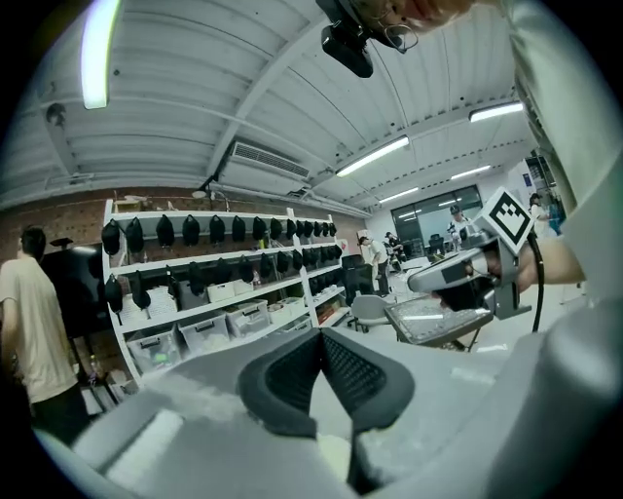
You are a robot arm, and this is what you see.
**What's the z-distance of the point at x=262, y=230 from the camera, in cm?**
155.5cm

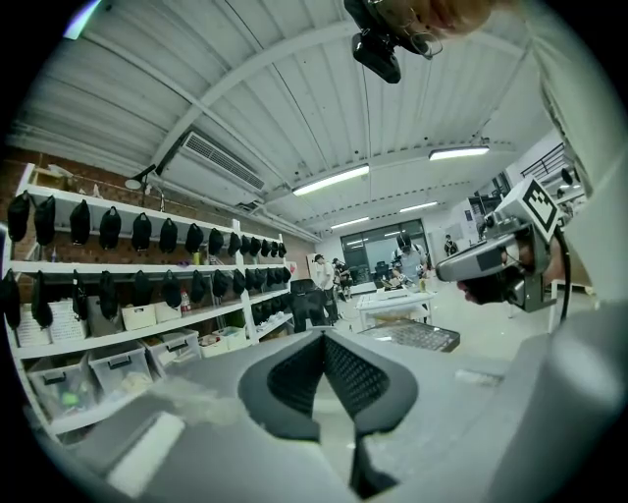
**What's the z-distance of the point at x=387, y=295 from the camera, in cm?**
149.3cm

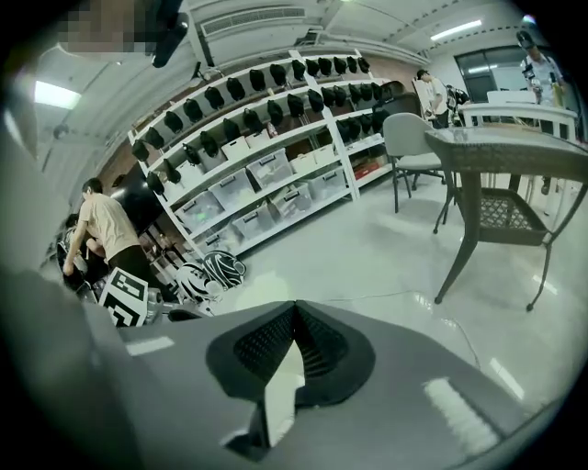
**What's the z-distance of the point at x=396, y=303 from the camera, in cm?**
55.4cm

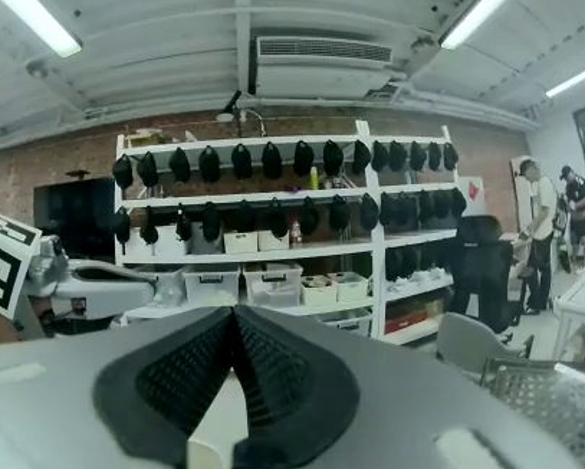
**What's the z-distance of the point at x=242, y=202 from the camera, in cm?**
146.2cm

